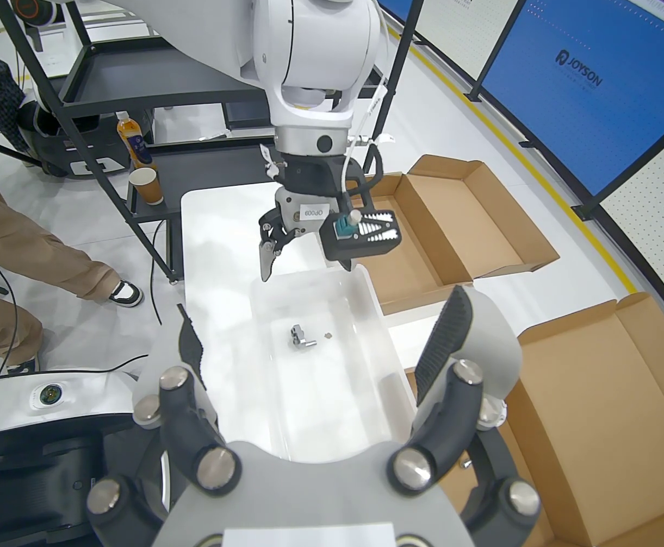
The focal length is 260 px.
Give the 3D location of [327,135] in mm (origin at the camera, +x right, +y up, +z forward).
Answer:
(-5, 126, 238)

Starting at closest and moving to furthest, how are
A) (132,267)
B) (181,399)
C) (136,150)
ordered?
(181,399) < (136,150) < (132,267)

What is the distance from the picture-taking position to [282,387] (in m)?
0.41

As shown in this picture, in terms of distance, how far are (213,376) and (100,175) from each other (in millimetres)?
644

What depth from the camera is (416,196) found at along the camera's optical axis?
0.60 m

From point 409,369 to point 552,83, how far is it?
2.21 m

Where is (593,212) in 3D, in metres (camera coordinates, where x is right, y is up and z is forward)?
(1.628, 0.380, 1.555)

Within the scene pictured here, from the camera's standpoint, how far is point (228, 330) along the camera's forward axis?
1.445ft

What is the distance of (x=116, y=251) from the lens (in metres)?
1.08

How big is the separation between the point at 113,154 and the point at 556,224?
2.38 m

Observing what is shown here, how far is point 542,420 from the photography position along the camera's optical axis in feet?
1.25

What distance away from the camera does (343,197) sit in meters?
0.24

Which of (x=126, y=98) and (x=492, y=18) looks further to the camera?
(x=492, y=18)

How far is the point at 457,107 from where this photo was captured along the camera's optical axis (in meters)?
1.99

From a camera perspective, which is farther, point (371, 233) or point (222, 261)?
point (222, 261)

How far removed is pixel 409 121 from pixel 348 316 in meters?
1.79

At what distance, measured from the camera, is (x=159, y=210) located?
2.451 feet

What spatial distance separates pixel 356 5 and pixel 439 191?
50.9 cm

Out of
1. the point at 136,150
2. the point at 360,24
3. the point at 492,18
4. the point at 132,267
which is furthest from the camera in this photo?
the point at 492,18

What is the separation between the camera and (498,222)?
0.63 m

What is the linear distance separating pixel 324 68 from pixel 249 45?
7.7 cm

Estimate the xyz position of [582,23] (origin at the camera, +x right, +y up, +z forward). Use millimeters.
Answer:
(1460, 1455, 1336)

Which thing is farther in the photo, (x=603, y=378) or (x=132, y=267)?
(x=132, y=267)
